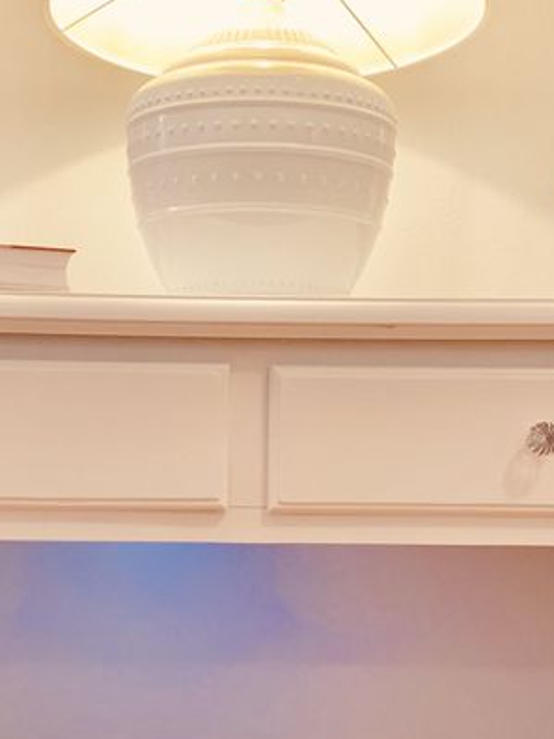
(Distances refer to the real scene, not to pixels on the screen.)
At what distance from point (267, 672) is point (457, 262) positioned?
59cm

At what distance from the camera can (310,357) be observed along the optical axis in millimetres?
1203

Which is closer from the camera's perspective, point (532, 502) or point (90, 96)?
point (532, 502)

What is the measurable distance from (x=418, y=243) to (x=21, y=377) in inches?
27.6

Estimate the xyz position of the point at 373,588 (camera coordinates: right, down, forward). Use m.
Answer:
(0.13, 0.29, 1.67)

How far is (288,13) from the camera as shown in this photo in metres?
1.69

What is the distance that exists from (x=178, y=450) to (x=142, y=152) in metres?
0.39

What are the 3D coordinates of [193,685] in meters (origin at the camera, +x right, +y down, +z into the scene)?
(-0.11, 0.42, 1.65)

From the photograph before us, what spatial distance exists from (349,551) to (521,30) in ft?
2.33

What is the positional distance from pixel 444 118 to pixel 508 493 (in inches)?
27.5

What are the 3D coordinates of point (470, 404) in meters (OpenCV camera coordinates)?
(0.18, 0.03, 1.20)

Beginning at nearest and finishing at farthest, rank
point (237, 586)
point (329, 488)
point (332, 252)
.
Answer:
1. point (329, 488)
2. point (332, 252)
3. point (237, 586)

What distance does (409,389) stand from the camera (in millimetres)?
1200

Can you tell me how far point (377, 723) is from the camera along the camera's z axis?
65.0 inches

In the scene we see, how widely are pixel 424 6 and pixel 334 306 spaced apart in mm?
621

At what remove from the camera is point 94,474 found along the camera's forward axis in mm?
1170

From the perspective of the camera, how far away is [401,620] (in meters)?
1.67

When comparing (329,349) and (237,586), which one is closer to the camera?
(329,349)

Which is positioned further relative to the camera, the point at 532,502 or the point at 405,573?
the point at 405,573

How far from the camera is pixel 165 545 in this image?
1.66m

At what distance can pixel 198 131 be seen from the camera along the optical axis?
138 centimetres

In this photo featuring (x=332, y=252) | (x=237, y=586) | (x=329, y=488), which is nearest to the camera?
(x=329, y=488)

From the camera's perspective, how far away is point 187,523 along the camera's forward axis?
1186 mm
